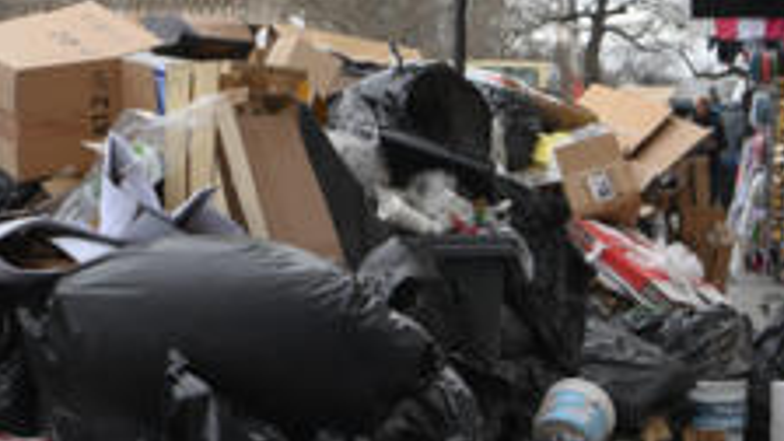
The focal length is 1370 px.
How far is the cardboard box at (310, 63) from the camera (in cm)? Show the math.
Edge pixels: (274, 38), (339, 88)
Real span ~ 35.9 cm
Apparent span = sqrt((339 - 274)**2 + (88 - 38)**2) = 82 px
Depth = focal length * real span / apparent span = 1370 * 35.9 / 82 = 599.8 cm
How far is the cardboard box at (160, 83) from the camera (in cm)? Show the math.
Edge pixels: (121, 83), (191, 83)
Real span ~ 25.6 cm
Apparent span = 191 - 121 = 70 px
Depth = focal length * real span / apparent span = 1370 * 25.6 / 70 = 501.0 cm
